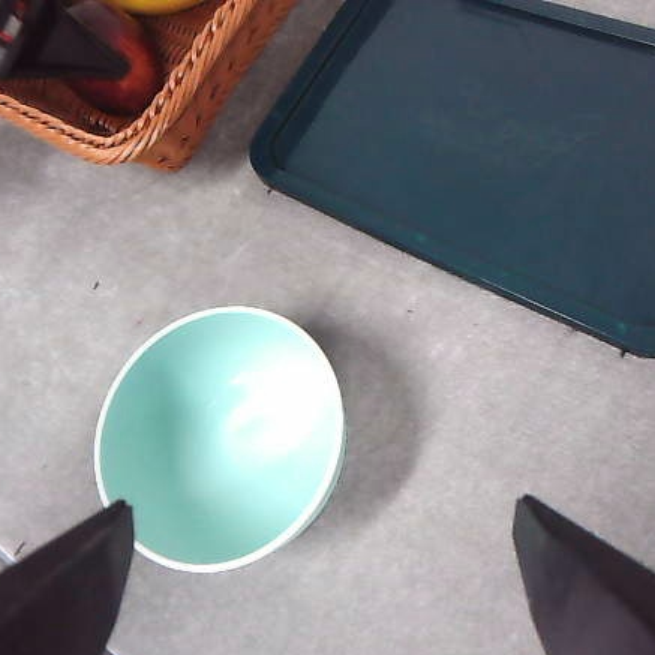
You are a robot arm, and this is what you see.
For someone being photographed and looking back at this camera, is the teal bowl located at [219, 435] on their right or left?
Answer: right
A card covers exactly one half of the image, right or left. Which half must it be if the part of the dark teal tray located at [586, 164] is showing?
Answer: left
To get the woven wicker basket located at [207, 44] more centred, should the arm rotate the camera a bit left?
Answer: yes
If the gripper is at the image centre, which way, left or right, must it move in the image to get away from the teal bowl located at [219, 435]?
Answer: right
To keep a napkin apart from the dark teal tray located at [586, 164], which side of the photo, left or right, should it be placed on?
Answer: left
